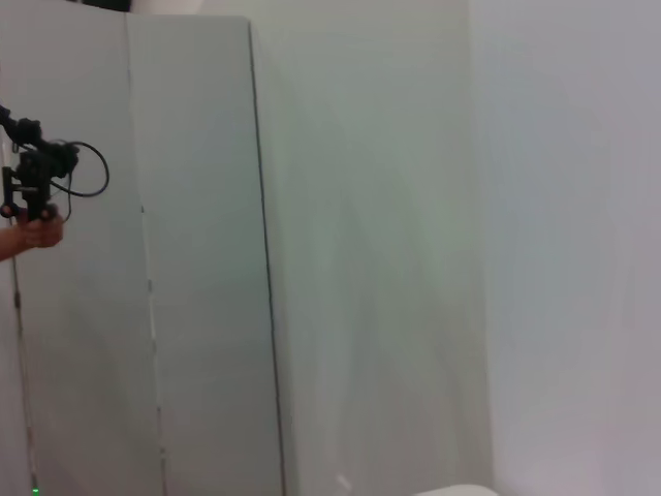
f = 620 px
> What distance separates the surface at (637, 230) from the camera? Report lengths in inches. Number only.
18.9
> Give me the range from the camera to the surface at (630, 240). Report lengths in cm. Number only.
48.5
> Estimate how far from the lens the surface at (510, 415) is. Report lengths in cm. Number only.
64.1
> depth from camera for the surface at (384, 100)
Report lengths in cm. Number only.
86.2
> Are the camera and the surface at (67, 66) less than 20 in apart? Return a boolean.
False
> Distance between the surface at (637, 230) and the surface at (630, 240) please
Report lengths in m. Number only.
0.010
